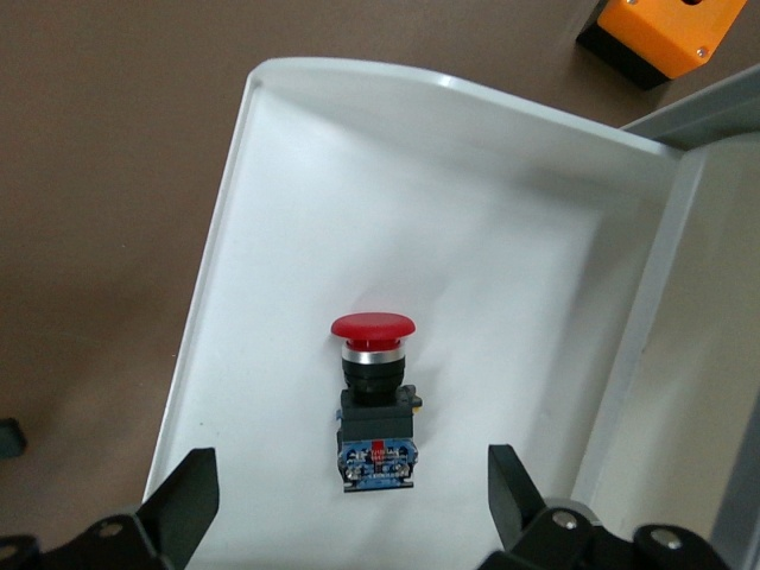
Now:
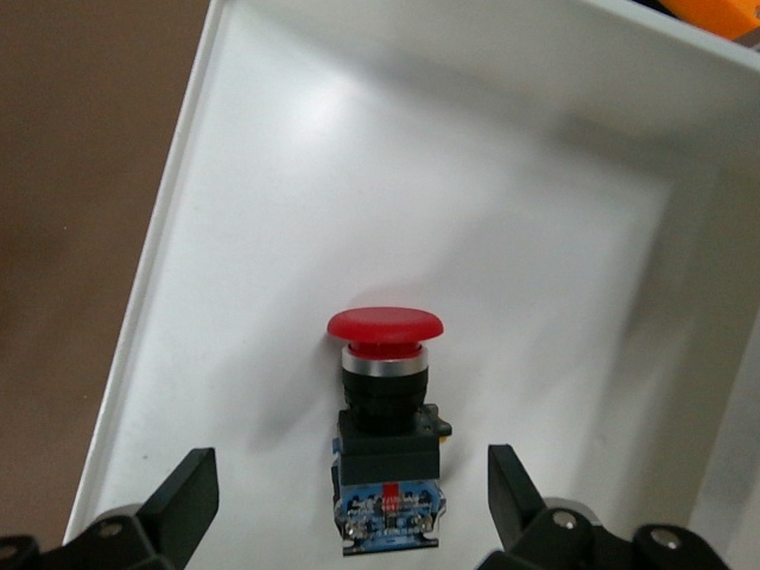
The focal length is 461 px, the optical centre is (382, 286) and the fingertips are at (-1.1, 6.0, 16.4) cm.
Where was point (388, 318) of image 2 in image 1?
[375, 321]
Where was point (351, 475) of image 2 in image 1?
[349, 435]
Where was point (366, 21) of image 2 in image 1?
[358, 101]
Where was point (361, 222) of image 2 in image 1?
[356, 248]
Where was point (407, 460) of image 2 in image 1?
[390, 424]
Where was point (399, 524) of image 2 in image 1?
[384, 470]
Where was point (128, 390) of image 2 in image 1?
[189, 375]
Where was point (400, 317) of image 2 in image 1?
[384, 320]
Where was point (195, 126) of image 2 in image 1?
[233, 181]
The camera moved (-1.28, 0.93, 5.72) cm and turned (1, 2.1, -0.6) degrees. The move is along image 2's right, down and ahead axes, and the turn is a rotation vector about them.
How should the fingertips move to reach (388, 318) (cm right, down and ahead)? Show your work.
In image 1: (375, 321)
Lens distortion: small
With the camera's turn undone = (375, 321) rotated by (-1, -2.1, 0.6) degrees = (358, 329)
Disparity in x = 358 - 388 = -30 px
Pixels from centre = 358 - 382 = -24 px
Depth = (focal length * move right - pixels from centre * move ahead) / disparity = (461 * (-1.28) - (-24) * 5.72) / (-30) = (-590.08 - (-137.28)) / (-30) = -452.8 / (-30) = 15.1 cm
Right of the camera = (x - centre x) * depth / focal length = (388 - 382) * 15.1 / 461 = 0.2 cm
Down from the camera = (y - centre y) * depth / focal length = (318 - 286) * 15.1 / 461 = 1.0 cm
From the fingertips = (right, down, depth) - fingertips = (0.2, 1.0, 15.1) - (-1.1, 6.0, 16.4) = (1.3, -5.0, -1.3) cm
Is that point where the fingertips would close? no
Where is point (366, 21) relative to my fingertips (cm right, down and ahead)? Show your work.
In image 1: (358, 101)
Lens distortion: small
With the camera's turn undone = (358, 101) rotated by (-1, -2.1, 0.6) degrees = (343, 110)
Disparity in y = 110 - 21 = 89 px
Pixels from centre = 110 - 286 = -176 px
Depth = (focal length * move down - pixels from centre * move ahead) / disparity = (461 * 0.93 - (-176) * 5.72) / 89 = (428.73 - (-1006.72)) / 89 = 1435.45 / 89 = 16.1 cm
Right of the camera = (x - centre x) * depth / focal length = (366 - 382) * 16.1 / 461 = -0.6 cm
Down from the camera = (y - centre y) * depth / focal length = (21 - 286) * 16.1 / 461 = -9.3 cm
From the fingertips = (right, down, depth) - fingertips = (-0.6, -9.3, 16.1) - (-1.1, 6.0, 16.4) = (0.5, -15.3, -0.3) cm
Is that point where the fingertips would close? no
